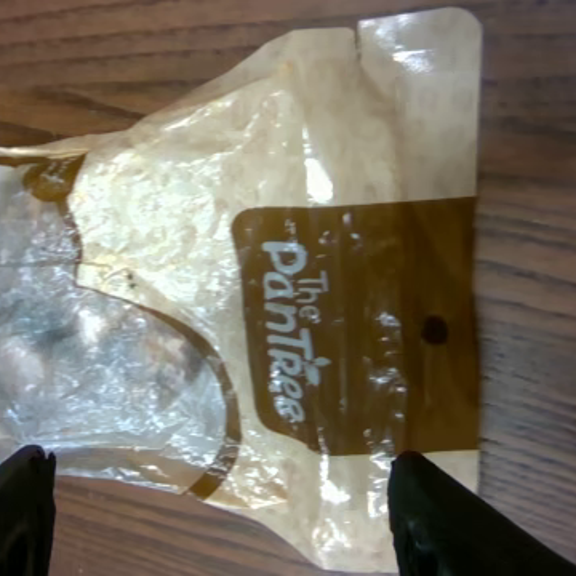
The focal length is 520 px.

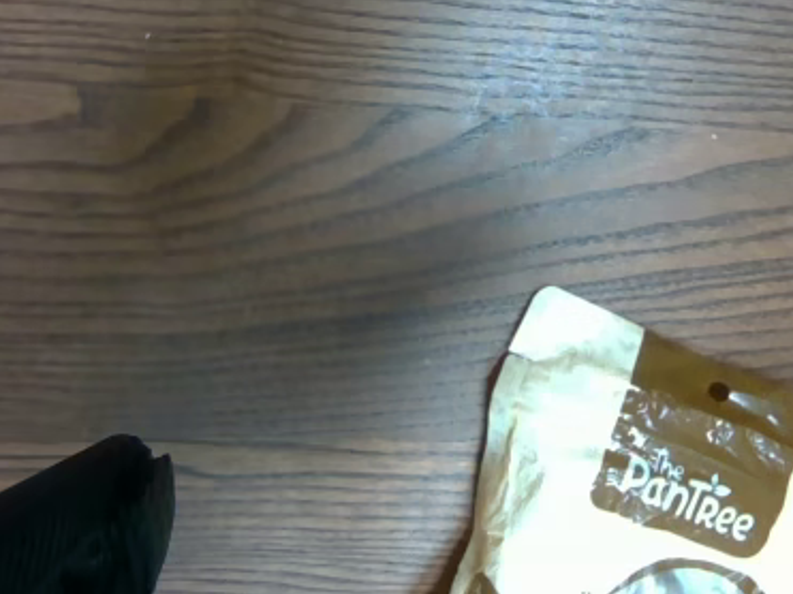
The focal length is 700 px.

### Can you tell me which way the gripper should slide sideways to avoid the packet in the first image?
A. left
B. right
B.

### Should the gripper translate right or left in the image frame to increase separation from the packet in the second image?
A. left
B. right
A.

